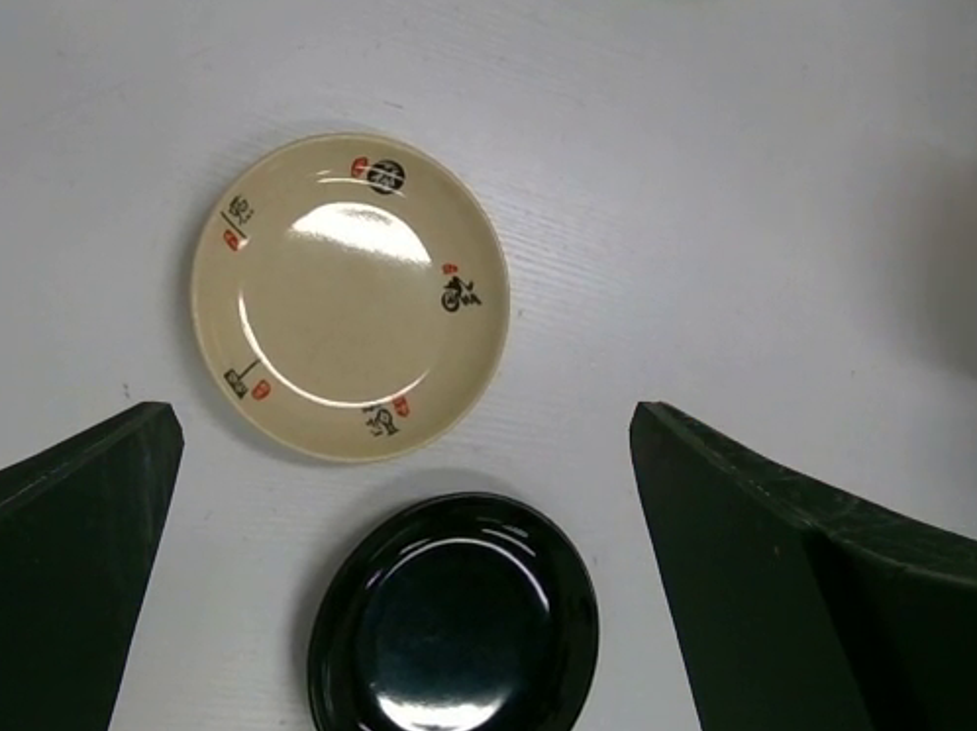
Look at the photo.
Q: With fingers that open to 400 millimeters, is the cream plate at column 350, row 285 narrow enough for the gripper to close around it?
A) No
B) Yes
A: B
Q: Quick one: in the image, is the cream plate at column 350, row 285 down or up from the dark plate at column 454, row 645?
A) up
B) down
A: A
